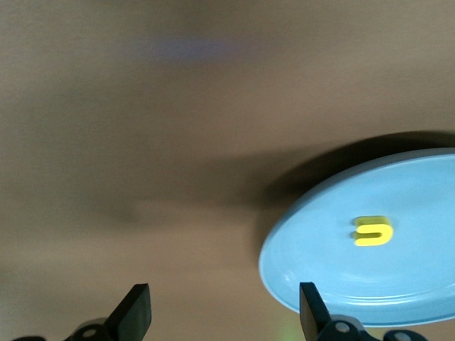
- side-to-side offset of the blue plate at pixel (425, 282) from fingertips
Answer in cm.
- 16.2 cm right.
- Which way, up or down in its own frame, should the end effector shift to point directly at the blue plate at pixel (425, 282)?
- Down.
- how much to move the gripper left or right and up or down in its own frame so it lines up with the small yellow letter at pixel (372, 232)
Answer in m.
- 0.097 m right, then 0.023 m up.
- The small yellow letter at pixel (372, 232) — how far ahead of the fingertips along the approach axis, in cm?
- Approx. 3.6 cm.
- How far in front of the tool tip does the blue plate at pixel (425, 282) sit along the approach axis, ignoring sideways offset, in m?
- Approx. 0.074 m.
